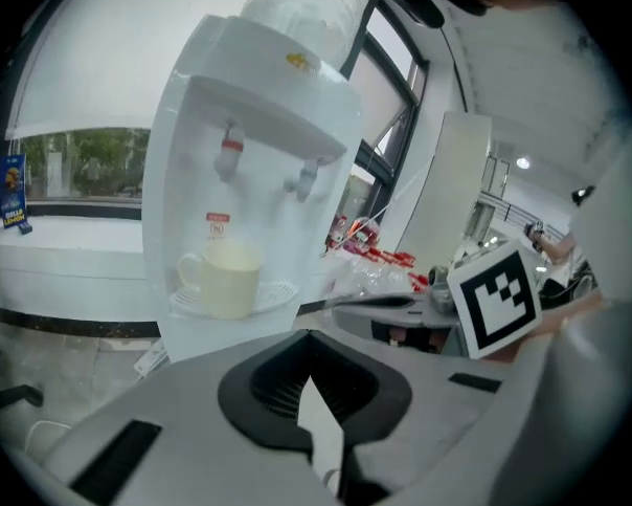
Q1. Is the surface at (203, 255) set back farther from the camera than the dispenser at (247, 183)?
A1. no

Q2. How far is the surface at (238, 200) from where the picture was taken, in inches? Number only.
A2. 8.4

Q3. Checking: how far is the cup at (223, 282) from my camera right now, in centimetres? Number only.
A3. 16.7

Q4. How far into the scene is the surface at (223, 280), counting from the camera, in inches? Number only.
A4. 6.5

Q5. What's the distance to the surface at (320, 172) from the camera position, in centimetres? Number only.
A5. 26.3

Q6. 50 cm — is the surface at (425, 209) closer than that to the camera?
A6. no

